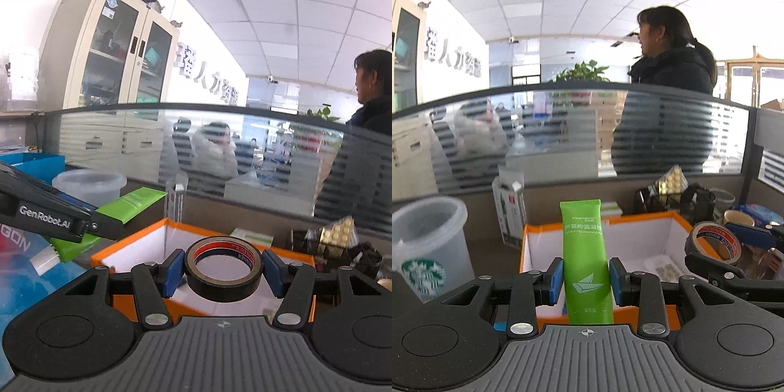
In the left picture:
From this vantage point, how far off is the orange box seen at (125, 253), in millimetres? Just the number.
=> 328
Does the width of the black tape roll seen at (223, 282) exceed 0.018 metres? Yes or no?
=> yes
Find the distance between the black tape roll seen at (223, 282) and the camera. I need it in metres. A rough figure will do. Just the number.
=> 0.12
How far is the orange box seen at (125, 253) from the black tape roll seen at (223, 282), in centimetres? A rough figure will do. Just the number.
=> 26
